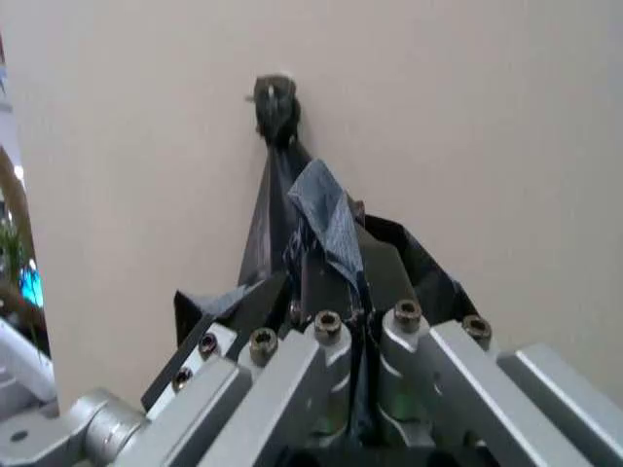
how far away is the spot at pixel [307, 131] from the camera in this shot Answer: Approximately 47.0 centimetres.
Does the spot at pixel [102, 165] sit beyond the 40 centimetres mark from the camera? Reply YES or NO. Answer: YES.
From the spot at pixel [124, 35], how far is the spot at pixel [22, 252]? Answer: Close to 85.3 centimetres.
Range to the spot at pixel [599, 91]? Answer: That's 37.0 centimetres.
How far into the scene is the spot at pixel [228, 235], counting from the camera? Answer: About 50.5 centimetres from the camera.
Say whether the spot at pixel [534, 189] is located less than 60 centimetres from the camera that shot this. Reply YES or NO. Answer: YES.
